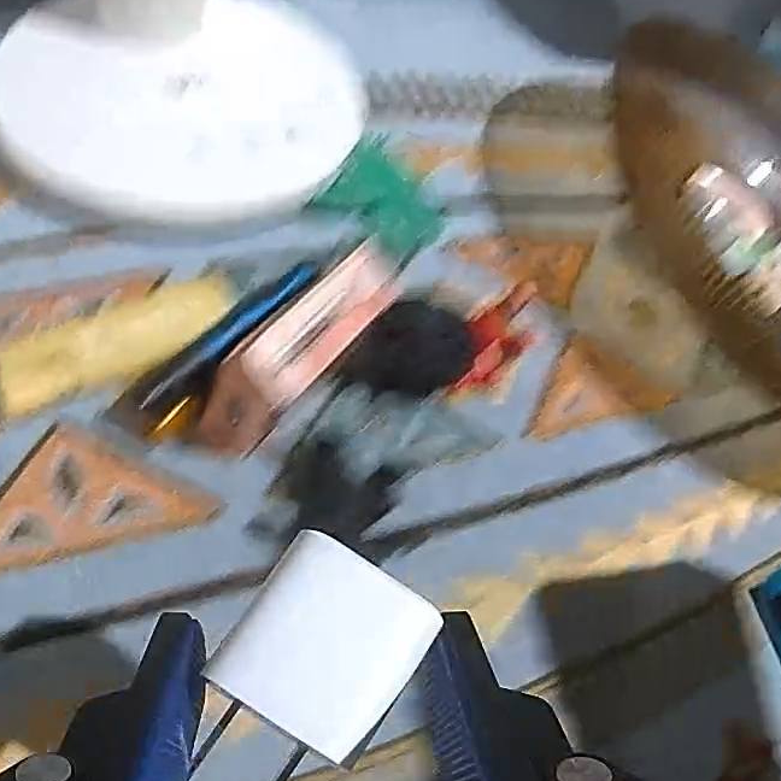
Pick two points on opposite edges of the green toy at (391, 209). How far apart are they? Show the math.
Physical size ≈ 4.7 cm
Edges: (340, 168), (433, 243)
Apparent size = √((433 − 340)² + (243 − 168)²) = 119 px
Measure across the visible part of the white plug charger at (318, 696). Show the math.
Physical size ≈ 2.5 cm
Edges: (228, 633), (372, 735)
Apparent size = √((372 − 228)² + (735 − 633)²) = 176 px
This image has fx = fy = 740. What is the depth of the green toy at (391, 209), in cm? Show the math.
Distance = focal length × physical size / apparent size = 740 × 4.7 / 119 = 29.2 cm
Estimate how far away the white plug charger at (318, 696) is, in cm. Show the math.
Distance = focal length × physical size / apparent size = 740 × 2.5 / 176 = 10.5 cm
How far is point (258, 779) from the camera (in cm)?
18.7
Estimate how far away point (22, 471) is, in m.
0.208
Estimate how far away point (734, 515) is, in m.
0.272
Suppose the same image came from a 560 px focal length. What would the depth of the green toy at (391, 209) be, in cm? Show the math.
Distance = focal length × physical size / apparent size = 560 × 4.7 / 119 = 22.1 cm
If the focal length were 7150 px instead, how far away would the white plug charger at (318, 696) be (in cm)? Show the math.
Distance = focal length × physical size / apparent size = 7150 × 2.5 / 176 = 101.6 cm
